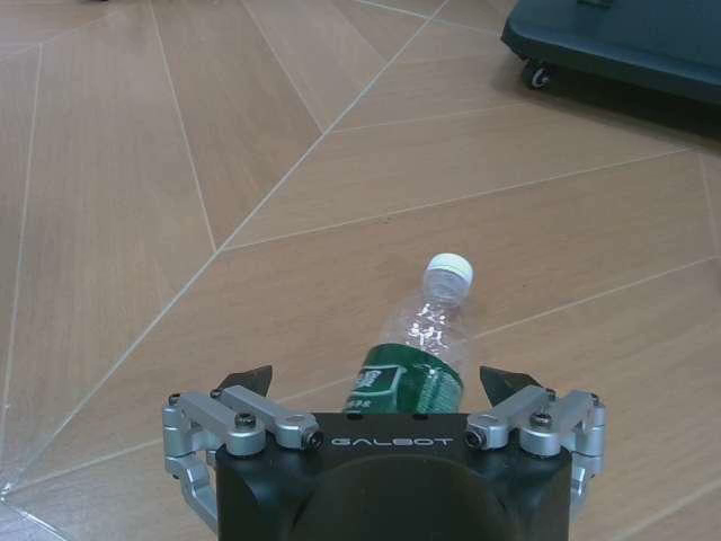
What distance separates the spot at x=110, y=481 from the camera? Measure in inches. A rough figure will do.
10 inches.
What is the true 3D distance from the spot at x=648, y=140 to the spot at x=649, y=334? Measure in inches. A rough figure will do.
12 inches.
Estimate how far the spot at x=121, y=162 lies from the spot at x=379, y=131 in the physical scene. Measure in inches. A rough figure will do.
11 inches.
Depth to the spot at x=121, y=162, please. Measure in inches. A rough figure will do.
17 inches.
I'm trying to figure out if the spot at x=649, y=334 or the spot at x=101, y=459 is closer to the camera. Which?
The spot at x=101, y=459.
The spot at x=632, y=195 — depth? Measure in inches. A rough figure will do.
18 inches.
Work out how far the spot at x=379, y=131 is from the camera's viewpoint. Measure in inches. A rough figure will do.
19 inches.
